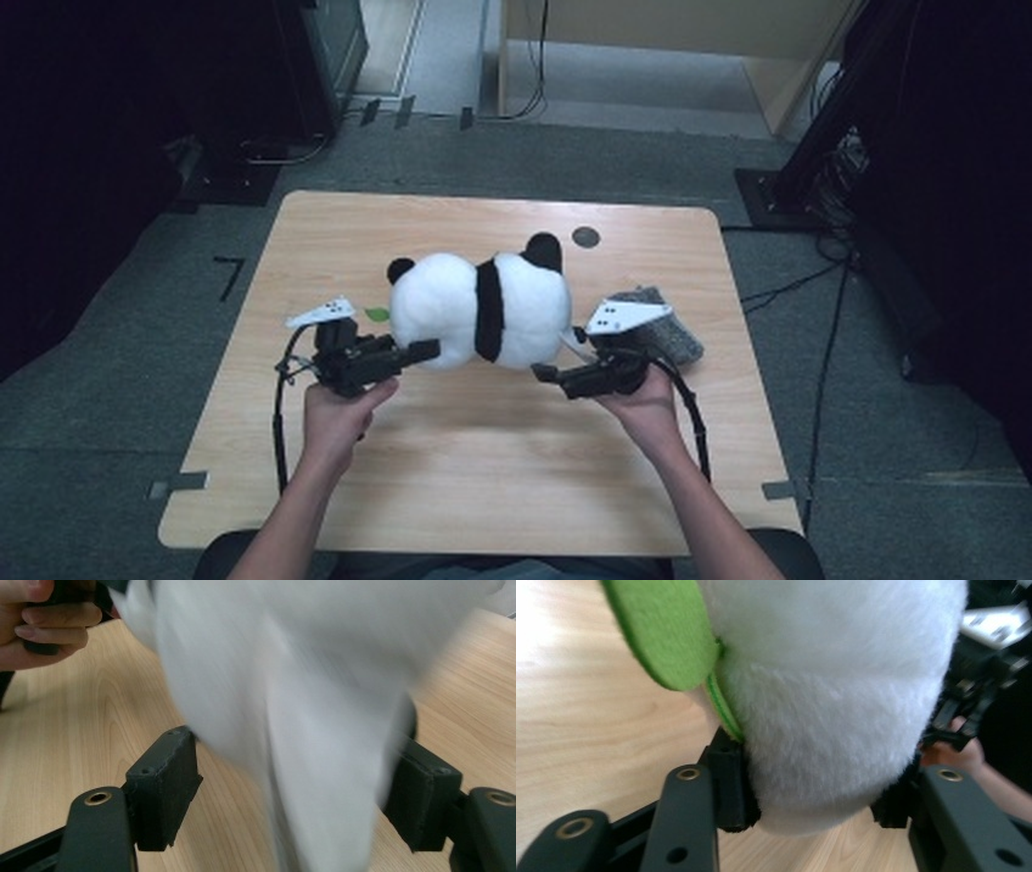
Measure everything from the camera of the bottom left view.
nearer of the spot at pixel (165, 695) and the plush seen at (292, 702) - the plush seen at (292, 702)
the spot at pixel (297, 633) camera range - 0.069 m
camera range to the spot at pixel (277, 650) - 0.072 m
